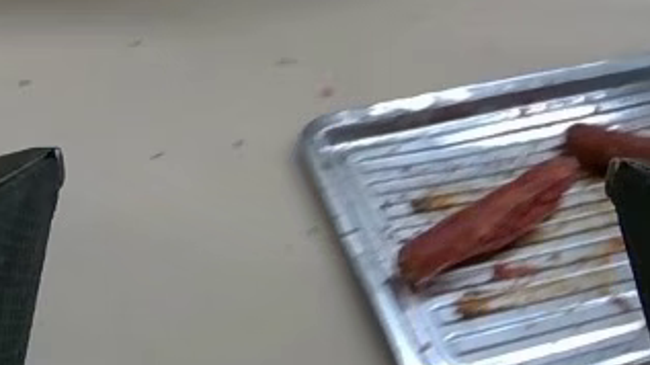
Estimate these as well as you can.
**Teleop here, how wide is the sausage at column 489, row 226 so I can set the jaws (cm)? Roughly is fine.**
2 cm.

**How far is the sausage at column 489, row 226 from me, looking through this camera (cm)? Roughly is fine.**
31 cm.

